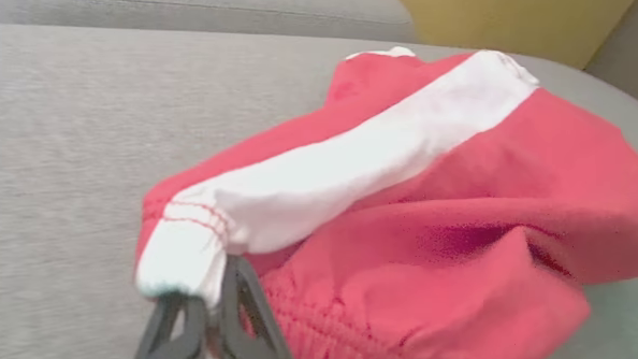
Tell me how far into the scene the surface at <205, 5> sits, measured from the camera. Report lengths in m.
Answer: 0.561 m.
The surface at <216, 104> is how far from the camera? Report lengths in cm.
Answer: 29.8 cm.
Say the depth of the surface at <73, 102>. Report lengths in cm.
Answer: 25.1 cm.
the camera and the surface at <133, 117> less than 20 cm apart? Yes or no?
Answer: No.
